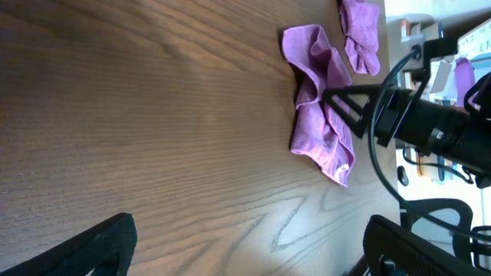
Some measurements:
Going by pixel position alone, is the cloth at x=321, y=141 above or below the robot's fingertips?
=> In the image, the cloth at x=321, y=141 is above the robot's fingertips.
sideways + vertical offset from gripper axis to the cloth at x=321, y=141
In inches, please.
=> Move the gripper 4.5in to the right and 4.1in down.
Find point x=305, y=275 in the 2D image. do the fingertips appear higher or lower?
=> In the 2D image, the fingertips appear higher than point x=305, y=275.
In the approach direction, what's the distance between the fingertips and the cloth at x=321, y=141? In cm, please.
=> 27.9cm more.
